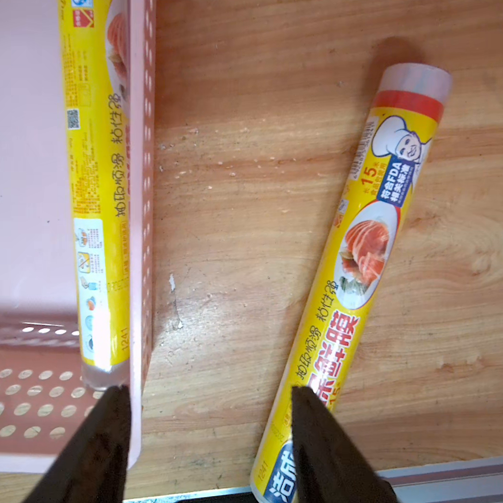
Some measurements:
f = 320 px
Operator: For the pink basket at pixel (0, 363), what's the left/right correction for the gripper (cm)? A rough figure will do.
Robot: 16 cm to the left
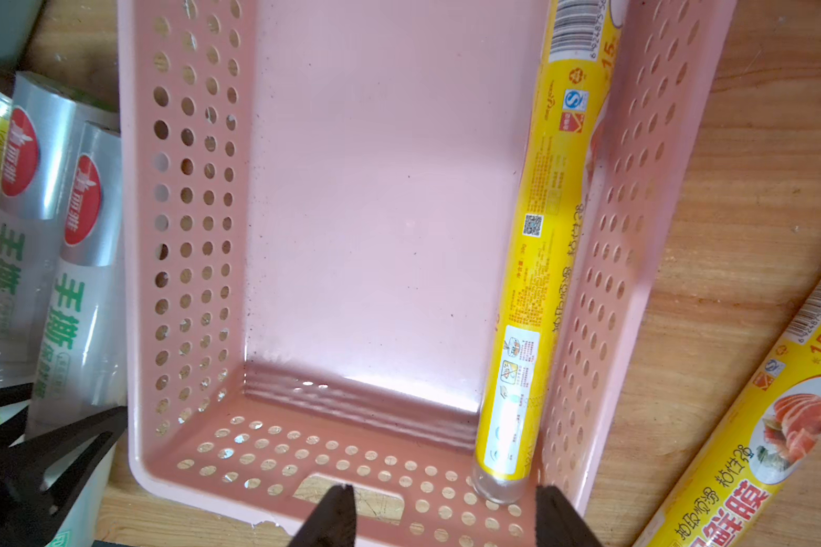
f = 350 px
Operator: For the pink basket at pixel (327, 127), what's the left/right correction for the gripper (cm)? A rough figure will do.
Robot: 9 cm to the left
